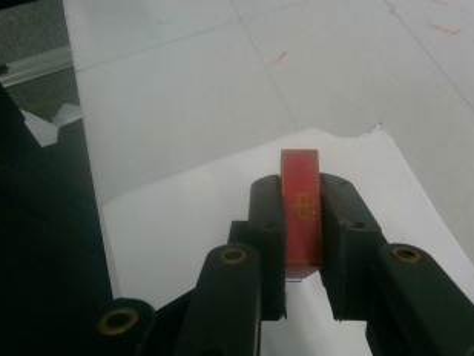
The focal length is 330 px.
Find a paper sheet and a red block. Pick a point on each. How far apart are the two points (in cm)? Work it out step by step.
Paper sheet: pixel (167, 220), depth ≈ 15.5 cm
Red block: pixel (299, 163), depth ≈ 10.3 cm
Difference in the image plane ≈ 6.1 cm
Depth difference = 15.5 - 10.3 = 5.2 cm
Distance = sqrt(difference in the image plane^2 + depth difference^2) = sqrt(6.1^2 + 5.2^2) = 8.0 cm
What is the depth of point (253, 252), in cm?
7.3
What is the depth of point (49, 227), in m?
0.20
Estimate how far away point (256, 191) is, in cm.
9.8
